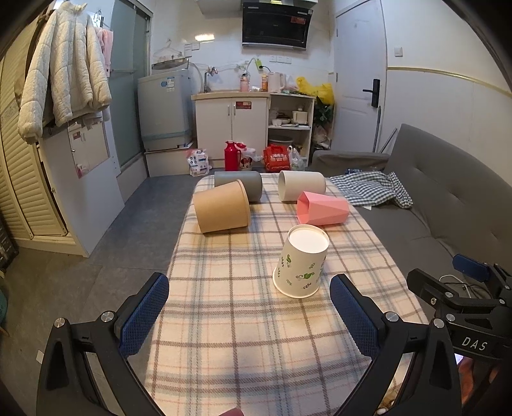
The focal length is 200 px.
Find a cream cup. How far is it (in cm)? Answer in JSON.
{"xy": [300, 185], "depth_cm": 41.7}
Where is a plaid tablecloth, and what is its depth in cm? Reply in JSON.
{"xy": [243, 320], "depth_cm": 22.4}
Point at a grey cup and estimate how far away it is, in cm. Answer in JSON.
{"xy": [254, 187], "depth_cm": 41.6}
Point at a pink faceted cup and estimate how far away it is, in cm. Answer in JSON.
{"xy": [322, 207], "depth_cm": 34.8}
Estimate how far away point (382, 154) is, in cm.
106.0
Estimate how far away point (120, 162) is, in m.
1.39
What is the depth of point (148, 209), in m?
1.38
